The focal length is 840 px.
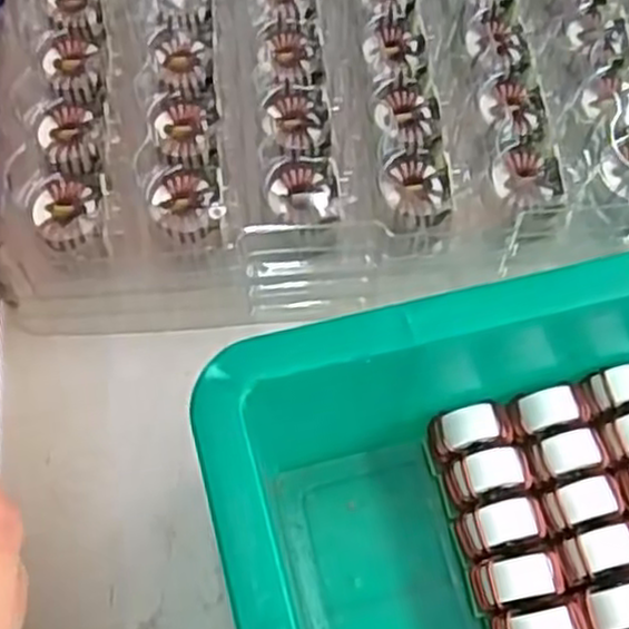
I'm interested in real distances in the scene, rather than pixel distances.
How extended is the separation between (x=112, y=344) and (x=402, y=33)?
0.163 meters

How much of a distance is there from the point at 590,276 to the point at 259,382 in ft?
0.311

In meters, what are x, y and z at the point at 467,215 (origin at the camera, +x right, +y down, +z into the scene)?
(0.054, -0.035, 0.294)

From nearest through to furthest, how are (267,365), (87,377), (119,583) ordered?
(267,365), (119,583), (87,377)

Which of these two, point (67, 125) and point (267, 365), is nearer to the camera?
point (267, 365)

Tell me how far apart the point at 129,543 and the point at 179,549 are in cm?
1.6

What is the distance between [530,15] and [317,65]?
0.295 feet

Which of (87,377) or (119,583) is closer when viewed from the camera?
(119,583)

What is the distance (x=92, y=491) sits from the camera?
0.284 meters

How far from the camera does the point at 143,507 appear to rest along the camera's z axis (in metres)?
0.282

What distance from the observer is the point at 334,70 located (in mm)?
318

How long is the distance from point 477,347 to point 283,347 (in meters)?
0.054

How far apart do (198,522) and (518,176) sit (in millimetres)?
164

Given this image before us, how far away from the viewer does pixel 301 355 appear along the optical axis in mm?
218

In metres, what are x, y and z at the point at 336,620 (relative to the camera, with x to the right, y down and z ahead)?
(0.007, 0.095, 0.266)

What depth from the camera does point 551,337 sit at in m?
0.238

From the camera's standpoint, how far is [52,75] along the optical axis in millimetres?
314

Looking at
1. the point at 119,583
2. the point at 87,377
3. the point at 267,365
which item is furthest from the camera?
the point at 87,377

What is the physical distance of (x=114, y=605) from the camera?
27.0 cm

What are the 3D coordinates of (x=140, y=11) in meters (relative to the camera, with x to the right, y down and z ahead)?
(-0.067, -0.119, 0.328)

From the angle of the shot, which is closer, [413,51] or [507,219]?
[507,219]

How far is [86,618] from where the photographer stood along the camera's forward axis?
0.881ft

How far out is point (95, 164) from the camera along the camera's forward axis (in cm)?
30.0
